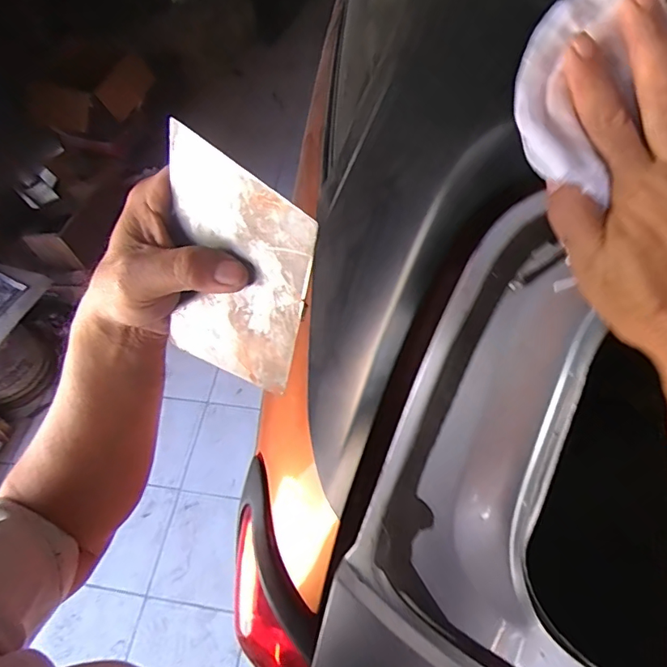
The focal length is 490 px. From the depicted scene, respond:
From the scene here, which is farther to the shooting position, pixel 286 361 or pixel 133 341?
pixel 133 341

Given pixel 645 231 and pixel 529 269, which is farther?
pixel 529 269

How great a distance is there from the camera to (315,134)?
2.786 feet

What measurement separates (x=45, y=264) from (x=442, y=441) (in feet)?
5.870

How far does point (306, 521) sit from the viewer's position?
60.0 cm

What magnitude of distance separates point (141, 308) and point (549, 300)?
0.254 m

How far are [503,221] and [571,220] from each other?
0.063 metres

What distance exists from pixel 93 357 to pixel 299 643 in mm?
373

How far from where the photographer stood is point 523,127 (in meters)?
0.273

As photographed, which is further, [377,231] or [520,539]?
[377,231]

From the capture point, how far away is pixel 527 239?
1.036 ft

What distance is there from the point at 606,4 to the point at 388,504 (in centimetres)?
35.1

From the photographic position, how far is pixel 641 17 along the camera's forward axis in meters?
0.243

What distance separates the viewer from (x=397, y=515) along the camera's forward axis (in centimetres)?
38.3

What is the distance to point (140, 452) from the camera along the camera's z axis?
0.404 meters

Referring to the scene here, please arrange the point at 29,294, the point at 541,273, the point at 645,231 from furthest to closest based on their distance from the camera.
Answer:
the point at 29,294, the point at 541,273, the point at 645,231

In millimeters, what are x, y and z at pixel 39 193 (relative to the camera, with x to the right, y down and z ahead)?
(-1111, -527, 1852)

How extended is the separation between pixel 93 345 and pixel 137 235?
0.096 m

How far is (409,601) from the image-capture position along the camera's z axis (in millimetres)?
390

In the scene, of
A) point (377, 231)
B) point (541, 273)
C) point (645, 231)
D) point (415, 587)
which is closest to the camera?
point (645, 231)

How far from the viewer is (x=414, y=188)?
0.391 metres

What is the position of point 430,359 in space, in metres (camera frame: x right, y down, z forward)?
(0.070, 0.019, 0.356)

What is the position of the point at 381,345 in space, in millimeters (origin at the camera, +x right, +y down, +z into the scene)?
(40, 10, 409)
